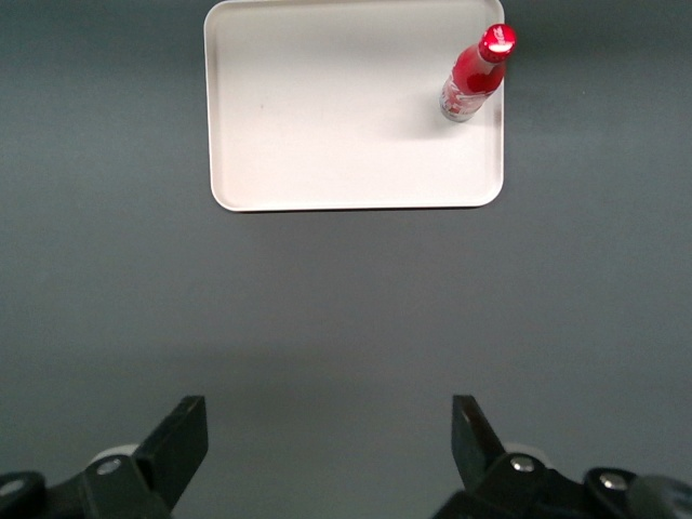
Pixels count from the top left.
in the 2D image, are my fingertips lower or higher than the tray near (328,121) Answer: Lower
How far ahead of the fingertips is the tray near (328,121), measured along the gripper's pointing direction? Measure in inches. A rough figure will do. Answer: Roughly 16 inches
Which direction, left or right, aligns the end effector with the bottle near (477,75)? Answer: Right
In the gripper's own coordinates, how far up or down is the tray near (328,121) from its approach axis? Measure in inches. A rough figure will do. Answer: Up: 7 inches
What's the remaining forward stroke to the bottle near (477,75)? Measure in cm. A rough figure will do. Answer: Roughly 26 centimeters
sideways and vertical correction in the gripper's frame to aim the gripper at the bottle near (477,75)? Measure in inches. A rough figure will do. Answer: Right: 5 inches and up: 8 inches
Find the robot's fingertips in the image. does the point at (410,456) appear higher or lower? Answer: Lower
